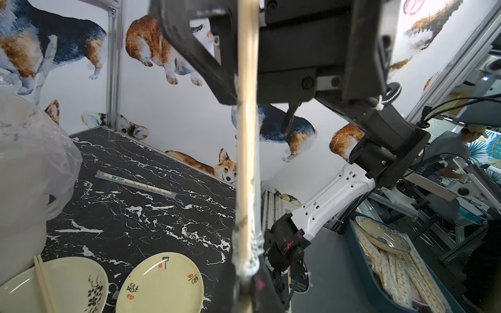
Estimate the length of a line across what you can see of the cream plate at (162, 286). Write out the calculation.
Actual size ≈ 14.5 cm
Opposite edges: (124, 282), (202, 282)
Size in the image = 202 - 124 = 78 px
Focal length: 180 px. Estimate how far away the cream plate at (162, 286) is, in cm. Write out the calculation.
Depth = focal length · actual size / size in the image = 180 · 14.5 / 78 = 33.5 cm
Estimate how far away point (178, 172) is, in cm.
65.0
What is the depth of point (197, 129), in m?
0.716
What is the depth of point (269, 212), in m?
0.649
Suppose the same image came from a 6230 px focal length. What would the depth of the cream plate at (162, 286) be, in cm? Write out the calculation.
Depth = focal length · actual size / size in the image = 6230 · 14.5 / 78 = 1158.1 cm
